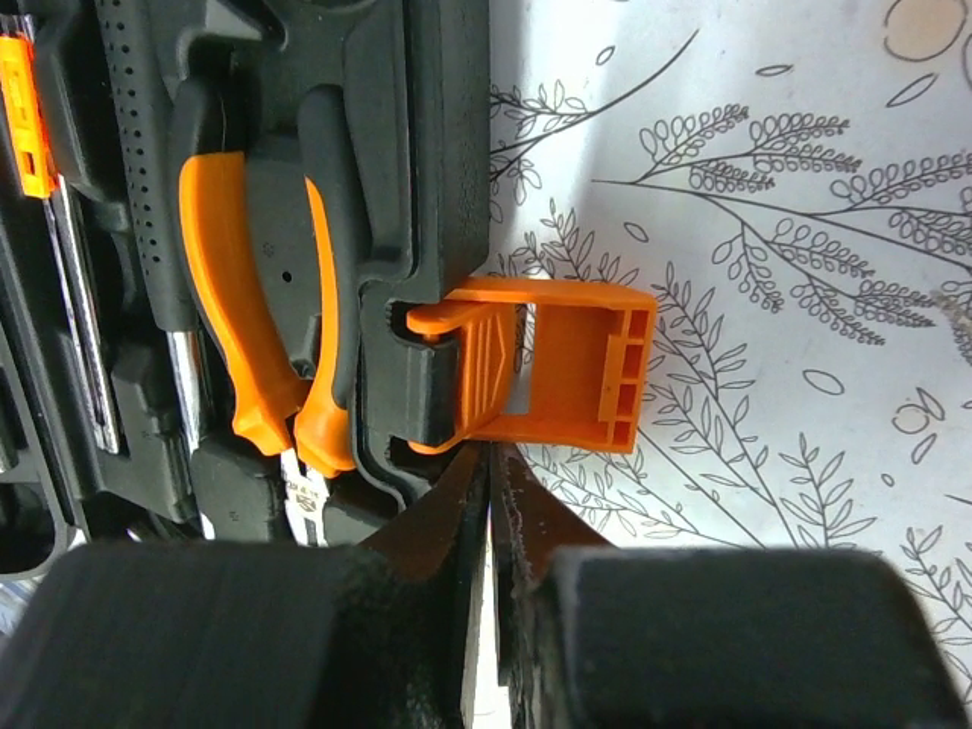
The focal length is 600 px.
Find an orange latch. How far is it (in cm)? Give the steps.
Location: (593, 330)
Opposite edges: (532, 279), (533, 442)
Span in the image = sqrt((533 - 532)^2 + (442 - 279)^2) = 163 px
True span: about 3.5 cm
Depth = focal length * true span / span in the image = 600 * 3.5 / 163 = 12.9 cm
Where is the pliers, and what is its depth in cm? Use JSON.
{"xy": [312, 444], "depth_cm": 14.0}
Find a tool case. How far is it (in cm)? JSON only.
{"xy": [406, 61], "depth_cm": 9.9}
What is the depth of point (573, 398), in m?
0.13
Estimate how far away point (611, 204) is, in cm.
12.1
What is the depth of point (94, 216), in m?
0.16
